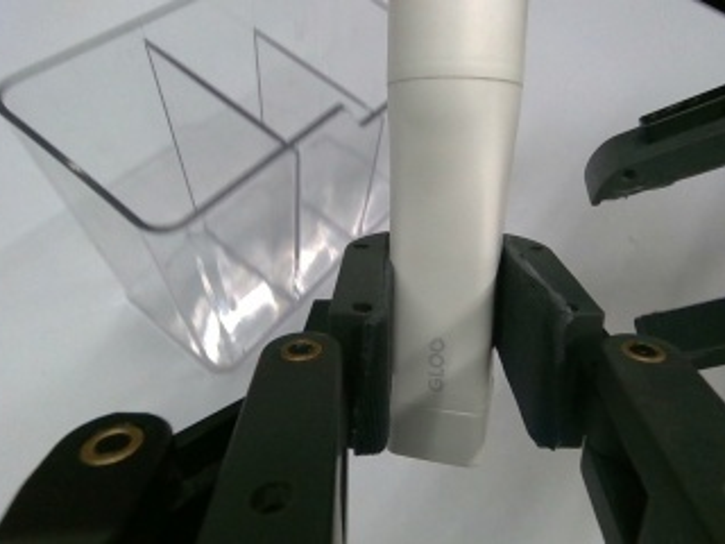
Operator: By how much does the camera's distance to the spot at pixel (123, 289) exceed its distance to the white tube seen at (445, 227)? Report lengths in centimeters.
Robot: 12.8 centimetres
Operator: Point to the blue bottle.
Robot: Not in the image
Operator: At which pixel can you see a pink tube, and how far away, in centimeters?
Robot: Not in frame
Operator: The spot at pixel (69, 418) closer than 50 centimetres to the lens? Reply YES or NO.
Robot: YES
